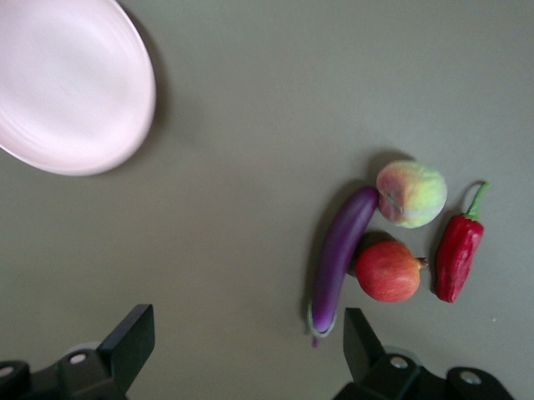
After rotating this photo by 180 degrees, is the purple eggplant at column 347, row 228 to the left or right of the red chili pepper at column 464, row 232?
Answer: Right.
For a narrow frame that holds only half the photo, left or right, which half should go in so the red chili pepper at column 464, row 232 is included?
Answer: Right.
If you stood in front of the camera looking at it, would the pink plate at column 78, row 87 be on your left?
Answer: No.
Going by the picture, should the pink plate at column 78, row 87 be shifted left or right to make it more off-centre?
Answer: Left.
